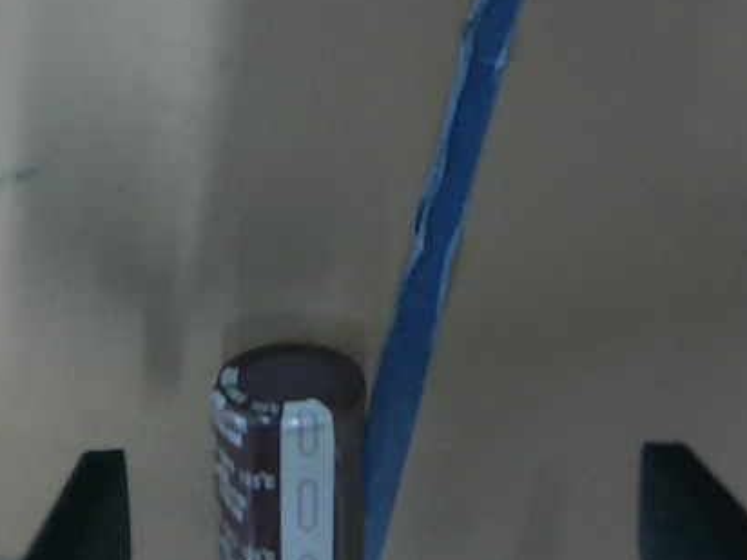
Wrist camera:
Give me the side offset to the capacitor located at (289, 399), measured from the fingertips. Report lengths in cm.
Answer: Left 1.7 cm.
